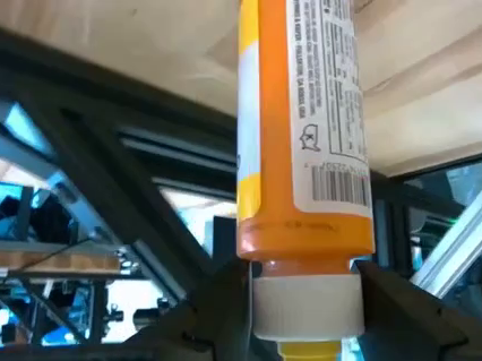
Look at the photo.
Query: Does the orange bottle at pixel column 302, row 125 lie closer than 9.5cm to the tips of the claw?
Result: yep
